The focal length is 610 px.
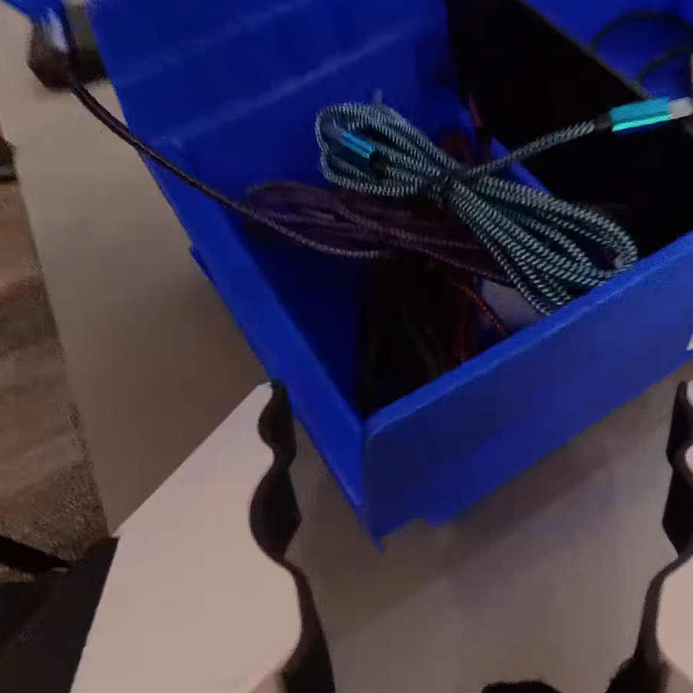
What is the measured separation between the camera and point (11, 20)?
1.798 ft

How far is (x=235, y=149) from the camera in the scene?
289 millimetres

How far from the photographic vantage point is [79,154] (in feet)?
1.324

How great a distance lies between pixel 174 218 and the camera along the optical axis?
0.353 m

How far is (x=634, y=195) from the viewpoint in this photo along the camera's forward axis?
0.215 metres

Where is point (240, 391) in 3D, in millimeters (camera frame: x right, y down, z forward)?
(-42, 22, 278)

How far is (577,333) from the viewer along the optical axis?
0.140 m

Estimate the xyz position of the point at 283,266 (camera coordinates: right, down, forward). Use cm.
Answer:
(-2.4, -3.2, 29.0)

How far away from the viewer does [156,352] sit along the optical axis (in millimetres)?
304

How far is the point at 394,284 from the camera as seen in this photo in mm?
248

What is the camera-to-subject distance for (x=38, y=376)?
133.9cm
